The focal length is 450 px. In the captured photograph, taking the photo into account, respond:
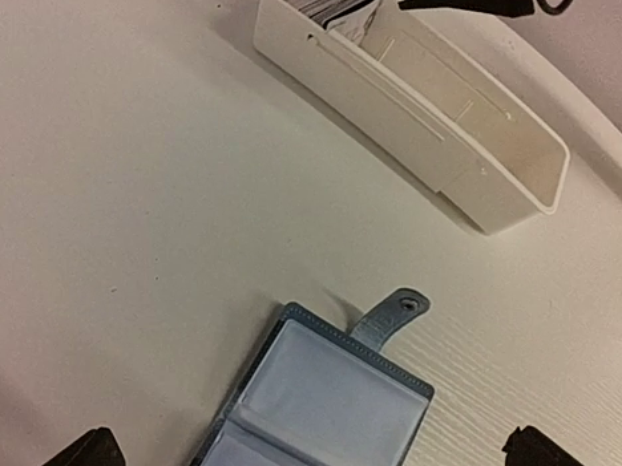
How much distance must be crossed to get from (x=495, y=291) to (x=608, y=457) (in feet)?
0.60

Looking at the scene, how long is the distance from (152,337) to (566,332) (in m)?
0.32

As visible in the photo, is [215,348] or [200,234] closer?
[215,348]

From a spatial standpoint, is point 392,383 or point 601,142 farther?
point 601,142

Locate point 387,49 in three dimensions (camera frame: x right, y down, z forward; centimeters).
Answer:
(6.6, -15.8, 36.7)

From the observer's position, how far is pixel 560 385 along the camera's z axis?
304mm

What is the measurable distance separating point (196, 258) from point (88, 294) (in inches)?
2.57

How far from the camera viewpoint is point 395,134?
1.058 ft

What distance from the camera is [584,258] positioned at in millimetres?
379

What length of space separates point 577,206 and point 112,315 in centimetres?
42.8

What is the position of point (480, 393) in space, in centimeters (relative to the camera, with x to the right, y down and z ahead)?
(11.4, 10.8, 27.8)

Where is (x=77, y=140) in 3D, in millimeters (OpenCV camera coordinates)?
(-149, -59, 260)

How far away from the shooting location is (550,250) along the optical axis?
0.36 m

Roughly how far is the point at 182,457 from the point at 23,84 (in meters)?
0.26

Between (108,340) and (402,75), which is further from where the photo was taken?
(402,75)

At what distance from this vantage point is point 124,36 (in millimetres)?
310

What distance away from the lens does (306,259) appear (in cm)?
27.9

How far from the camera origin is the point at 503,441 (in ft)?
0.88

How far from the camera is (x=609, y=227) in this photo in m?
0.42

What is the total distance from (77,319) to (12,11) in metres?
0.27

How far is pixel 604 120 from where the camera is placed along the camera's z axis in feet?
1.74

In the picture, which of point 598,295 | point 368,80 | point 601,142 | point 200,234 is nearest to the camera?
point 200,234

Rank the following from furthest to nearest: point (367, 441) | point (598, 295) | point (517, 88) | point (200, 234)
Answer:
point (517, 88), point (598, 295), point (200, 234), point (367, 441)
